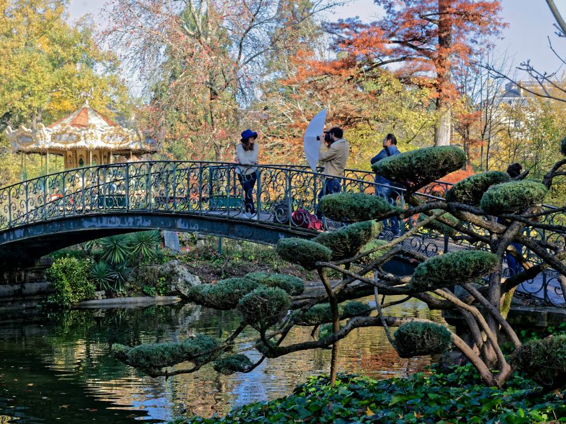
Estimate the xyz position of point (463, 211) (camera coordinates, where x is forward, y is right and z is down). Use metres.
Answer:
(6.10, 1.45, -0.01)

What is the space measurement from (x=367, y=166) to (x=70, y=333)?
27.6 feet

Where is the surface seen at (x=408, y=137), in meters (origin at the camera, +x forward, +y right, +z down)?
(20.52, 3.40, -2.01)

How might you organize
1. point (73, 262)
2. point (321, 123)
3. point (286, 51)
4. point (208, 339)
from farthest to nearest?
point (286, 51), point (73, 262), point (321, 123), point (208, 339)

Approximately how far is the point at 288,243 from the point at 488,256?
1.51m

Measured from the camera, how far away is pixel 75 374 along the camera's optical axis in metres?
11.0

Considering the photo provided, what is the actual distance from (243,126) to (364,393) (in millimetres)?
16810

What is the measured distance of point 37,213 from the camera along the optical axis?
52.6 feet

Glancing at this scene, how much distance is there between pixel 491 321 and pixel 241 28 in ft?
57.8

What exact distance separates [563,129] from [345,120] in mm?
6900

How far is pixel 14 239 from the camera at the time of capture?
16.1 metres

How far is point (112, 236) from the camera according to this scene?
20.0 m

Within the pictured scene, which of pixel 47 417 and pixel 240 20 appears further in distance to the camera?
pixel 240 20

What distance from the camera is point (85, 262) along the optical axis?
19088 millimetres

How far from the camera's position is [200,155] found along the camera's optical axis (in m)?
23.4

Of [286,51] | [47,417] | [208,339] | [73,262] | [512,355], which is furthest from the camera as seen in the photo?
[286,51]

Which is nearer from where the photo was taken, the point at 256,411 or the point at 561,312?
the point at 256,411

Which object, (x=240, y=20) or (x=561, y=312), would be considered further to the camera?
(x=240, y=20)

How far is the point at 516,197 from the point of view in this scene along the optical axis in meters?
5.30

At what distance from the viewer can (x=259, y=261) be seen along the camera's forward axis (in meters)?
22.9

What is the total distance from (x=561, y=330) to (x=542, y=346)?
4.11m

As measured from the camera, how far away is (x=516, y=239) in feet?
20.7

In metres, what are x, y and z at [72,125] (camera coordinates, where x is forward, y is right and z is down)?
(25.29, -7.06, -2.91)
